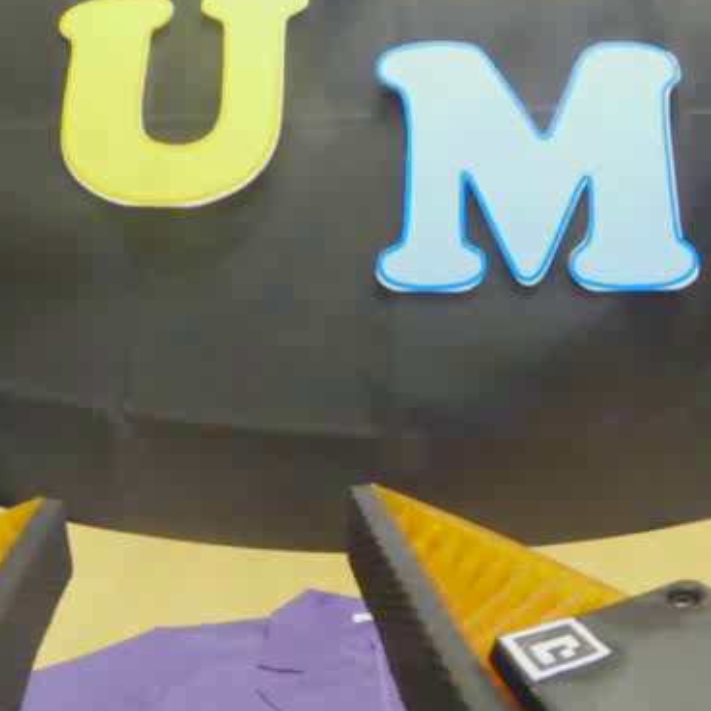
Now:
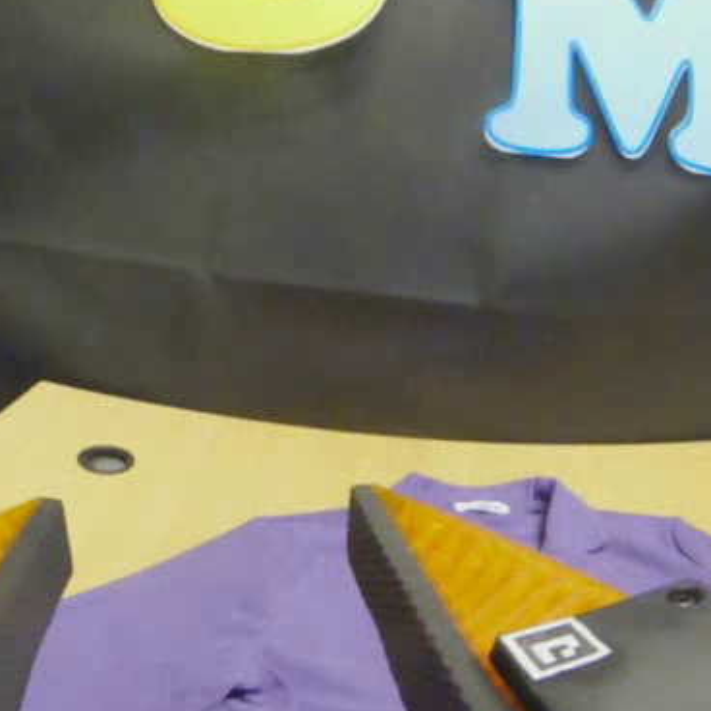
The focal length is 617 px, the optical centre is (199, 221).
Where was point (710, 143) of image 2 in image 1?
[613, 258]
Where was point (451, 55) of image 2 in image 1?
[344, 195]
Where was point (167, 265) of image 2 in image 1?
[85, 403]
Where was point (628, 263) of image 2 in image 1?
[532, 385]
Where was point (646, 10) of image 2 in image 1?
[542, 128]
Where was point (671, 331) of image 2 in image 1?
[585, 444]
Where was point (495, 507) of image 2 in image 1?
hidden
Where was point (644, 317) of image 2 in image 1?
[554, 434]
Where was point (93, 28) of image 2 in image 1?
[11, 180]
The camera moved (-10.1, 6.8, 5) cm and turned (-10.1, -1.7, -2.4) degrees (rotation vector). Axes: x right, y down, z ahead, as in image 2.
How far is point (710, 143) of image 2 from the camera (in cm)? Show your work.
Same point in image 1: (613, 258)
Lens distortion: too large to triangulate
Depth ≈ 53.9 cm
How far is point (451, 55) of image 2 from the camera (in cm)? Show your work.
Same point in image 1: (344, 195)
Lens distortion: too large to triangulate
Depth ≈ 67.3 cm
